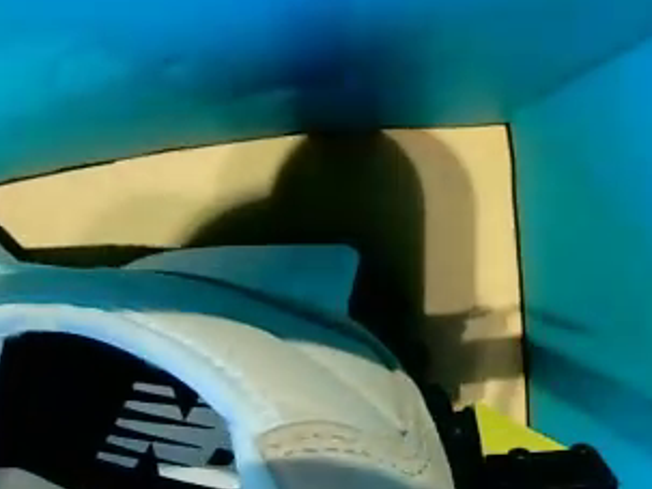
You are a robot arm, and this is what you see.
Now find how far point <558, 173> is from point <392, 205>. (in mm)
Approximately 57mm

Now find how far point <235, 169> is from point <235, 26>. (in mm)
Approximately 82mm

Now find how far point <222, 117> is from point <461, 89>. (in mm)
Approximately 67mm

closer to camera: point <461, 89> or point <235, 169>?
Point <461, 89>

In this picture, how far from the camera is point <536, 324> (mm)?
Approximately 146mm

